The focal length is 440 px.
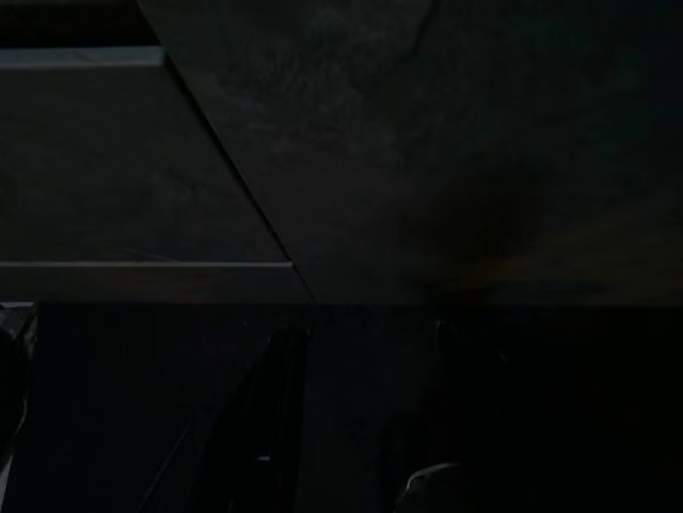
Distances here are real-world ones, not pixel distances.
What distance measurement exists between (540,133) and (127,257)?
1.009ft

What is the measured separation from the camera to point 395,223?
9.69 inches

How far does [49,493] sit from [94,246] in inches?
19.73

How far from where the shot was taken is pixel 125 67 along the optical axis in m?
0.13

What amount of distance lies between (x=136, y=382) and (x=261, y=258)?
0.41 metres

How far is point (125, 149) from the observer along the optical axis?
0.597 feet

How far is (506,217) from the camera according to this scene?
23.0 centimetres

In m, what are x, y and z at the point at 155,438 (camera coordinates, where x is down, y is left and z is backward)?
(0.252, 0.266, -0.596)

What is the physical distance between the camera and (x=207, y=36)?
0.12m

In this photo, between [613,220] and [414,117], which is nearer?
[414,117]

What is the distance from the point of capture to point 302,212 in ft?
0.78

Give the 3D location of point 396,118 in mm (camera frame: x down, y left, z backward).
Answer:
(-48, -17, -152)

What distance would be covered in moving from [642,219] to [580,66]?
0.463 ft

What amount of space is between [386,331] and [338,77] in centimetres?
45.5

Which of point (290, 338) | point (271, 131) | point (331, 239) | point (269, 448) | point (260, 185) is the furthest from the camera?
point (331, 239)

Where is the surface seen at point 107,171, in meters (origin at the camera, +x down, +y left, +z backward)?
(-0.040, 0.113, -0.202)

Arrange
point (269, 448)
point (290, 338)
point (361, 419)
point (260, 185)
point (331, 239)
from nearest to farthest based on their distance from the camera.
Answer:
point (269, 448) < point (290, 338) < point (260, 185) < point (331, 239) < point (361, 419)

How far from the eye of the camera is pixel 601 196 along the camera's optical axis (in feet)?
0.66

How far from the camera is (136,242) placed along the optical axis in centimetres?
30.2

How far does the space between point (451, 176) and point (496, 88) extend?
5.7 centimetres

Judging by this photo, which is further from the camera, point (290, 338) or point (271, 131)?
point (271, 131)

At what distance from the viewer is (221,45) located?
0.407ft

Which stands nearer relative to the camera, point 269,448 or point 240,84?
point 269,448
